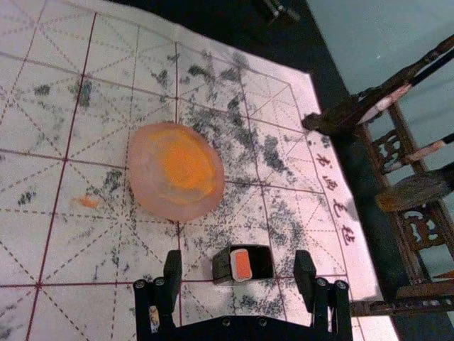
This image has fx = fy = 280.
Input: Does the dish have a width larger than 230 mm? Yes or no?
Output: no
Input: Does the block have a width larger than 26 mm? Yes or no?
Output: no
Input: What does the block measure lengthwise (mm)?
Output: ~20 mm
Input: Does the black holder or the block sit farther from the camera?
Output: the black holder
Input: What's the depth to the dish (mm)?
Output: ~247 mm
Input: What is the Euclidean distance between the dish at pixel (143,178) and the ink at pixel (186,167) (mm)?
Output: ~42 mm
